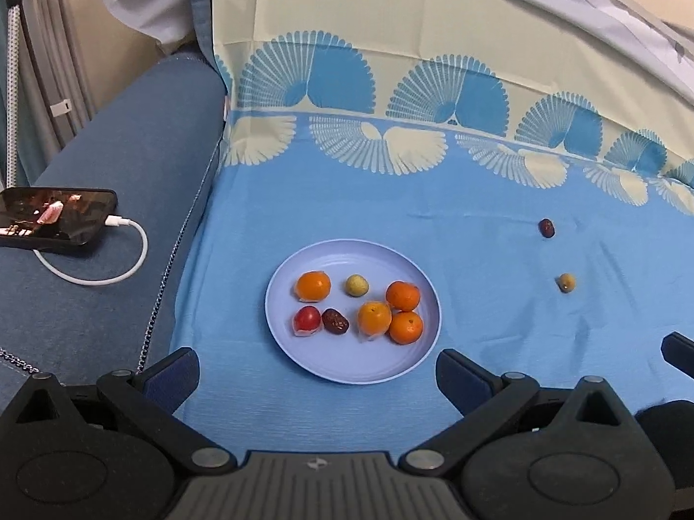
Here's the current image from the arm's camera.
The way the phone must go, vertically in the frame, to land at the pale blue plate at column 348, row 359 is down.
The side of the image the phone must move toward to reach the pale blue plate at column 348, row 359 is the right.
from the camera's view, the small yellow fruit at column 356, row 286 is, relative to the phone, on the right.
the depth move for the phone to reach the small yellow fruit at column 356, row 286, relative to the camera, is farther
